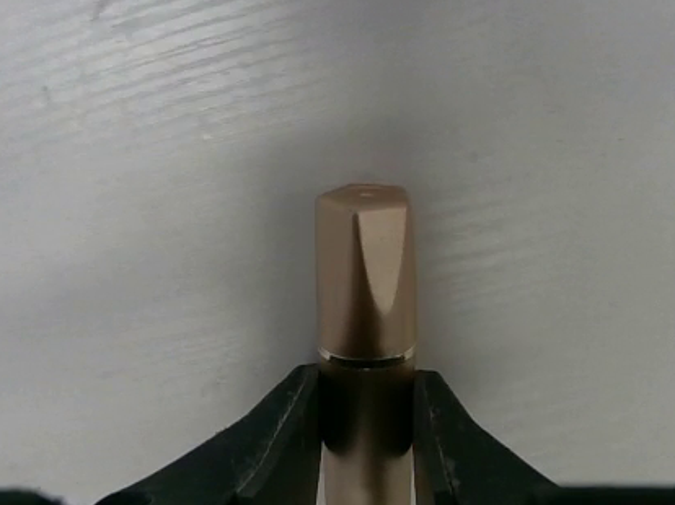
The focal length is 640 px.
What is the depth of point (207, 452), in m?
0.09
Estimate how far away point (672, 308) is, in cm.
14.8
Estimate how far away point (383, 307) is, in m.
0.12
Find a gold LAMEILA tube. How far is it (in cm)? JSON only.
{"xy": [364, 233], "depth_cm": 11.8}
